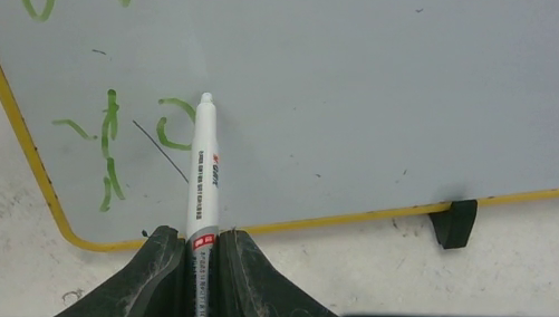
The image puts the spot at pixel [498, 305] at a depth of 28.2 centimeters.
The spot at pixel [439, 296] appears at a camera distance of 28.1 centimeters.
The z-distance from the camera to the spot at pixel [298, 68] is 20.0 centimeters.
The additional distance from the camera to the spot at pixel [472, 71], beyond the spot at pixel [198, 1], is 4.6 centimeters.
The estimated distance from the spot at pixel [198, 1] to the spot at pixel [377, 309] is 19.1 centimeters.
